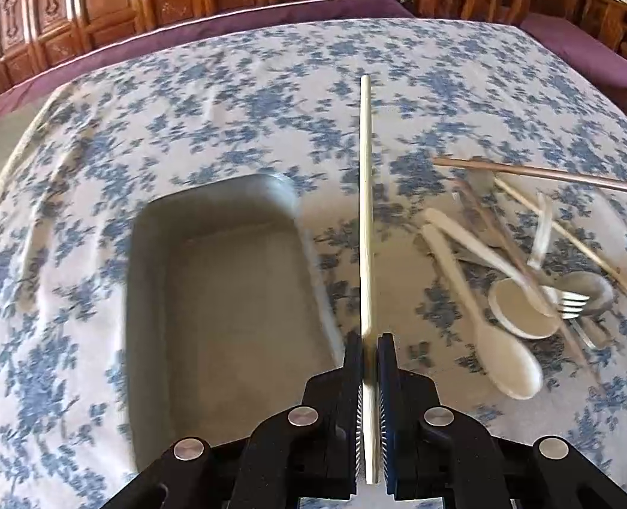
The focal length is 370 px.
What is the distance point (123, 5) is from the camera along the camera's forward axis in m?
0.952

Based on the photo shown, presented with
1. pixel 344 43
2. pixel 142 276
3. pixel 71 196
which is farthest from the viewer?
pixel 344 43

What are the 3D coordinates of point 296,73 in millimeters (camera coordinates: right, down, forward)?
(-30, -246, 462)

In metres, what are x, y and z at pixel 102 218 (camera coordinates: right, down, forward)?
(-0.214, -0.035, 0.326)

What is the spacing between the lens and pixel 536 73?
0.470 meters

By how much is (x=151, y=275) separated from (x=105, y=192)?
0.161 m

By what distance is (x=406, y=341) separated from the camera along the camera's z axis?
23.6 centimetres

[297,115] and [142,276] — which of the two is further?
[297,115]

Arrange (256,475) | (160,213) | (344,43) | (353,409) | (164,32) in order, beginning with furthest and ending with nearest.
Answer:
(164,32) → (344,43) → (160,213) → (353,409) → (256,475)

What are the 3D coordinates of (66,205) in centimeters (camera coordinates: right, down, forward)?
(-28.0, -5.3, 34.4)

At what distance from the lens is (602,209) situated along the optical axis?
29.1 centimetres

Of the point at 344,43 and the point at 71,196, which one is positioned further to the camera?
the point at 344,43

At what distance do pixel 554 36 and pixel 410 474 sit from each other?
1.290m

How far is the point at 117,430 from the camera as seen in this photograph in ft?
0.683

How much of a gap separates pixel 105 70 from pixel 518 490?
2.574ft

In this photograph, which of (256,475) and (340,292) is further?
(340,292)

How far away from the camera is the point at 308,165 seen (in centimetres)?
34.4

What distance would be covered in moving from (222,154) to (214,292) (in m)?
0.164

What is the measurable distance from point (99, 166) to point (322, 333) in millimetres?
327

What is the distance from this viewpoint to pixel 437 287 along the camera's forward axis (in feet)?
0.845

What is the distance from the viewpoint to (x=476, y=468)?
0.059 metres

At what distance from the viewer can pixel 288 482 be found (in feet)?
0.211

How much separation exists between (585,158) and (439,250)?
259 millimetres
